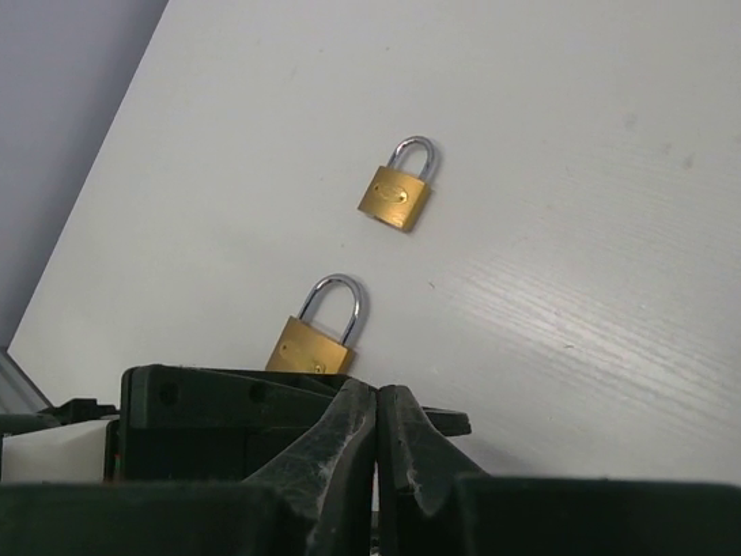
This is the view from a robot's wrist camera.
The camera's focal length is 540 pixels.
Question: Give me the range from the camera to the padlock @ (394,197).
(1) 76.5 cm (2) 144.2 cm (3) 40.6 cm (4) 21.5 cm
Answer: 3

Question: length the padlock @ (394,197) please
(1) 15.9 cm (2) 3.4 cm (3) 34.5 cm (4) 7.3 cm
Answer: 4

